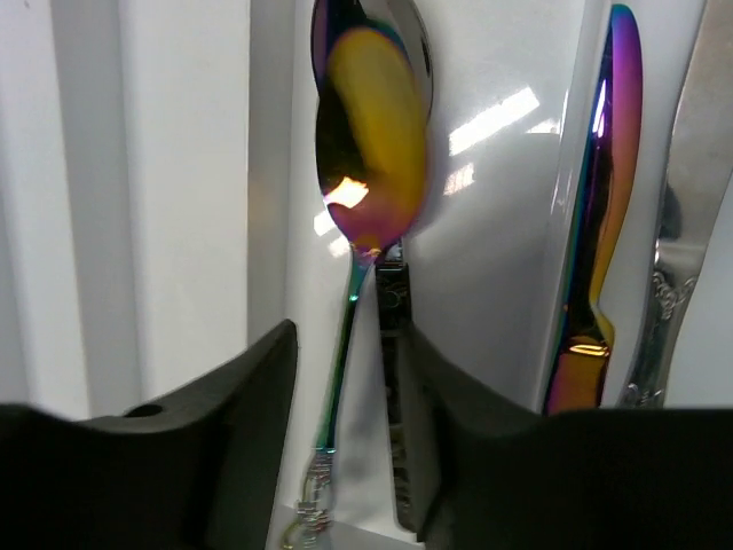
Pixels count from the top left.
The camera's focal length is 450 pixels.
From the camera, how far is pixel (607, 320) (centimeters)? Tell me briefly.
From where the picture was taken, pixel (607, 320) is about 15.9 cm away.
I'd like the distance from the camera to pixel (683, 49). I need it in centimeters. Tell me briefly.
The z-distance from the camera to pixel (683, 49) is 13.6 cm.
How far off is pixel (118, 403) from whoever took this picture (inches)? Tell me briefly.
Looking through the camera, pixel (118, 403) is about 9.3 in away.
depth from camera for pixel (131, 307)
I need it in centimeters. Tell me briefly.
The camera is separated from pixel (131, 307) by 21.7 cm.
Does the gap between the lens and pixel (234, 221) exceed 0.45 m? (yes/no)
No.
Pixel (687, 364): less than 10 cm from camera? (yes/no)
No.
